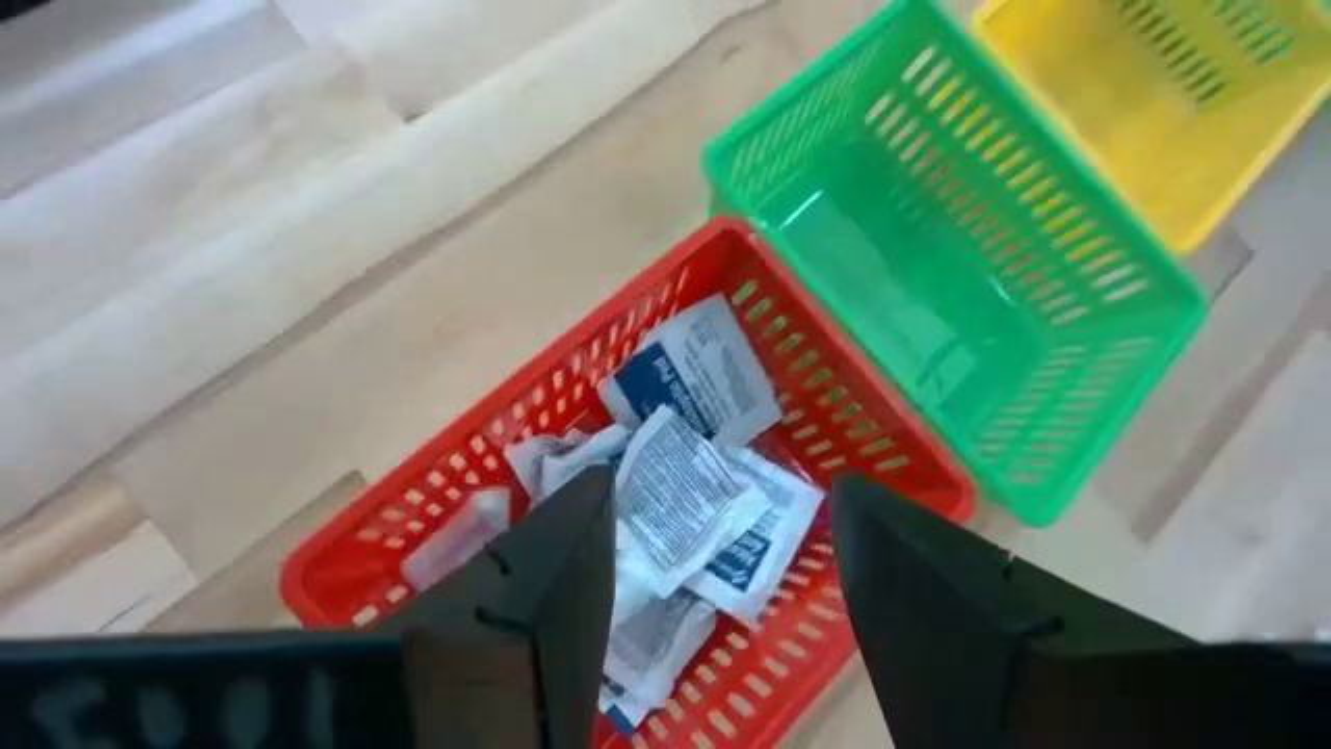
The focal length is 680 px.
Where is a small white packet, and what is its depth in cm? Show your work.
Pixel: (479, 521)
Edge pixels: (411, 585), (508, 493)
Apparent span = sqrt((508 - 411)^2 + (585 - 493)^2) = 134 px
Real span: about 3.8 cm
Depth = focal length * real span / apparent span = 680 * 3.8 / 134 = 19.3 cm
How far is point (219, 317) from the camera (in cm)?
21.3
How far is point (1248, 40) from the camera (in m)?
0.29
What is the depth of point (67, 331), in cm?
20.2
